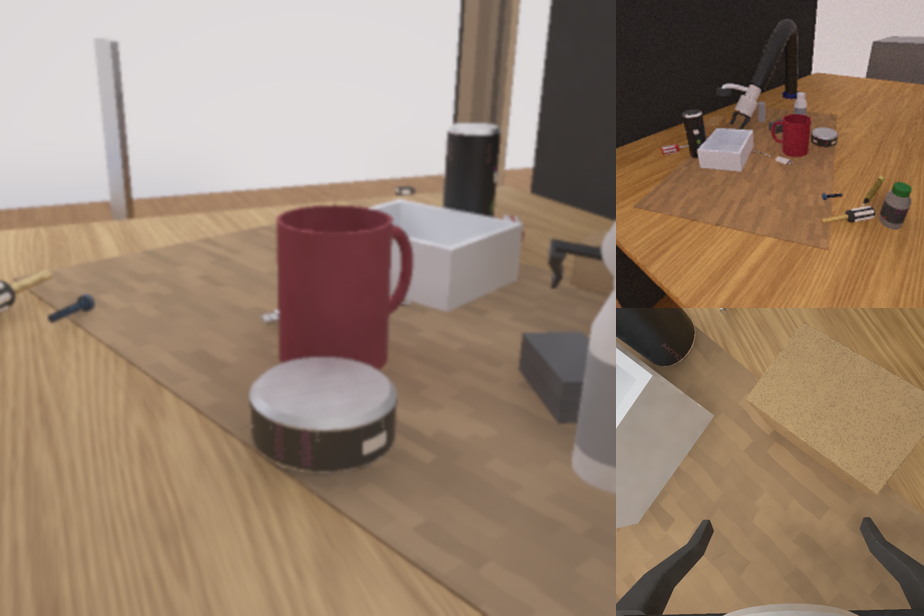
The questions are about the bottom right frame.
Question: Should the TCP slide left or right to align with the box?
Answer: Right.

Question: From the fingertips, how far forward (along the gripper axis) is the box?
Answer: 13 mm.

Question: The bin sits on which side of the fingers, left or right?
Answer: Left.

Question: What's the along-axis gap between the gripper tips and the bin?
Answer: 22 mm.

